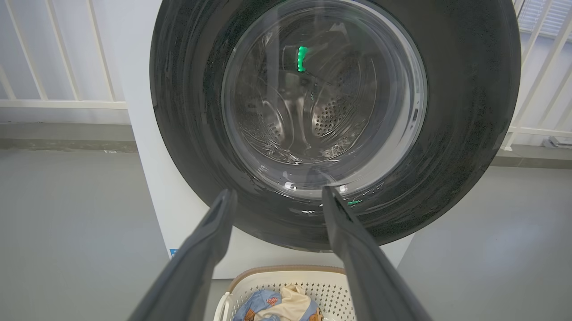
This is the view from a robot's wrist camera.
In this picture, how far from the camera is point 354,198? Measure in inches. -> around 15.9 inches
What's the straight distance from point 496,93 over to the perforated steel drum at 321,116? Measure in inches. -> around 9.3 inches
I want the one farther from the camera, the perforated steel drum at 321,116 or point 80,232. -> point 80,232
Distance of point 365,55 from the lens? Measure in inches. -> around 13.2 inches
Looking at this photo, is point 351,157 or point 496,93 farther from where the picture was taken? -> point 351,157
